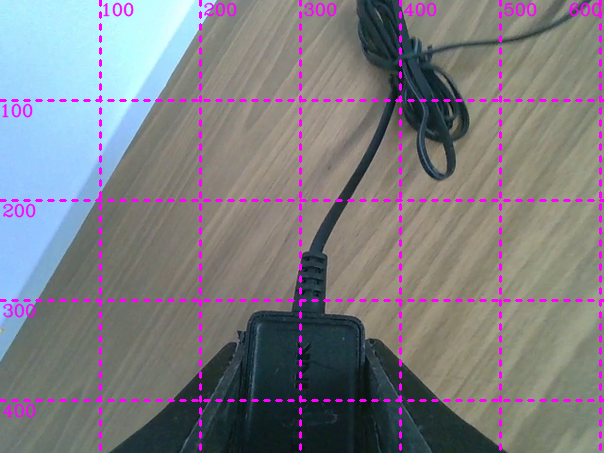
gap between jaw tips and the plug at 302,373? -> Approximately 1.8 centimetres.
